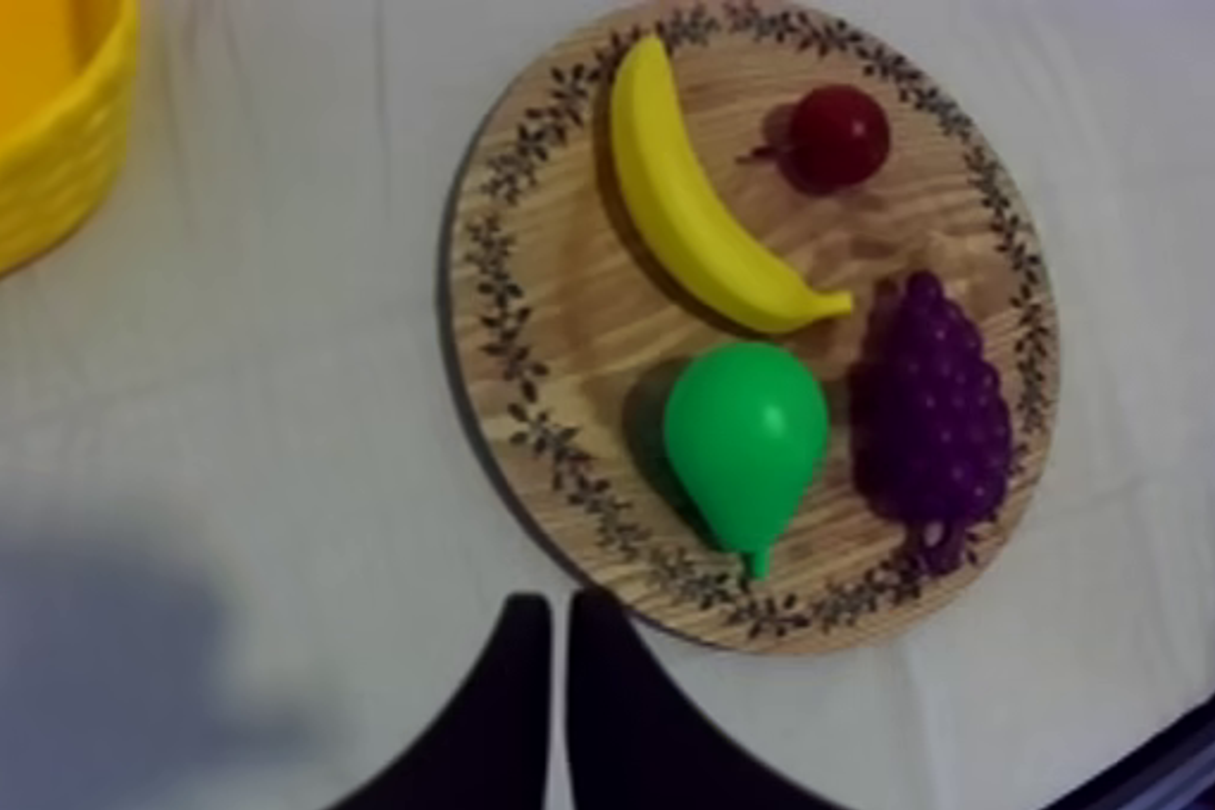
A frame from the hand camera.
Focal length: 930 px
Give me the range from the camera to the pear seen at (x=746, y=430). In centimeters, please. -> Around 37.0 centimeters.
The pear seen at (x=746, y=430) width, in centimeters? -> Around 6.9 centimeters.
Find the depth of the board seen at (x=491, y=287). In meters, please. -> Around 0.403 meters.
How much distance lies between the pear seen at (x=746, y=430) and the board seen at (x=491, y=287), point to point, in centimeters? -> Around 12.7 centimeters.
